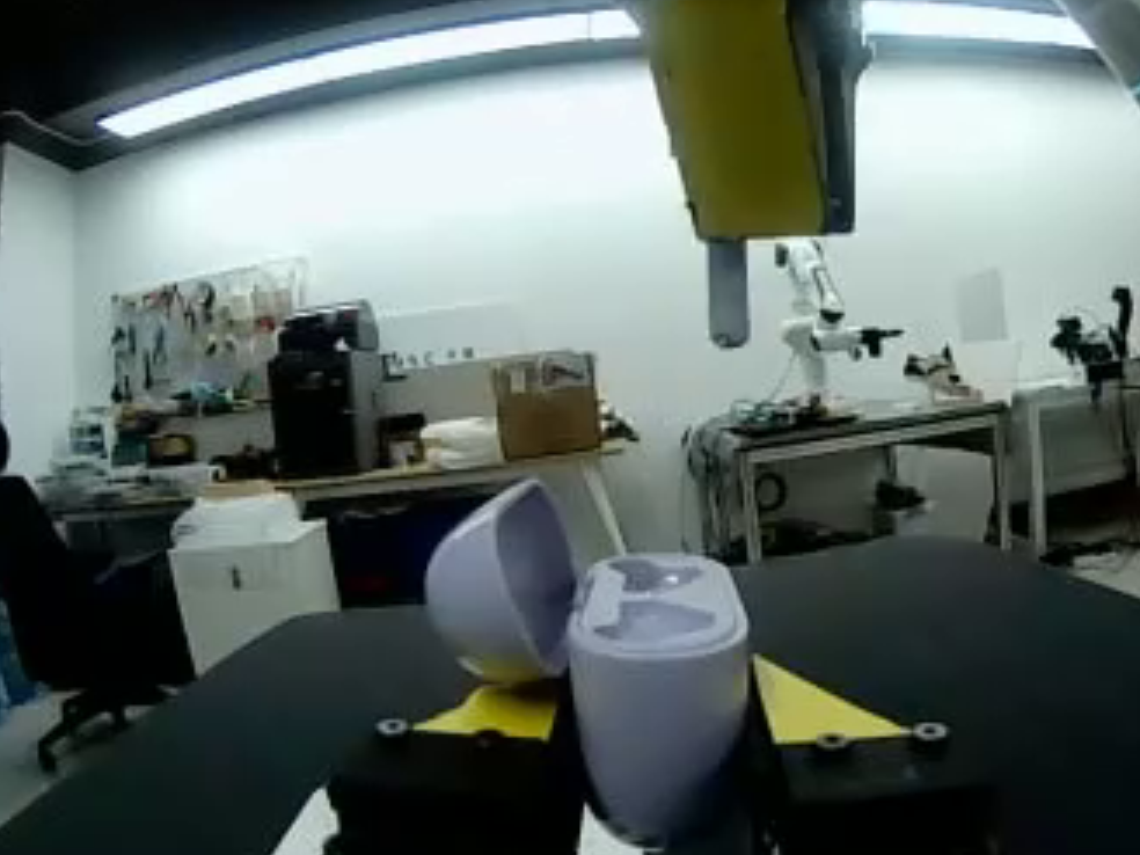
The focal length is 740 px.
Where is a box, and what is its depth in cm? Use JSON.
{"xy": [540, 391], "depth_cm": 244.5}
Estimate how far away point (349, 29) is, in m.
2.632
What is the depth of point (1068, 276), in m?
3.181
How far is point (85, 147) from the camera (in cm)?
284.6
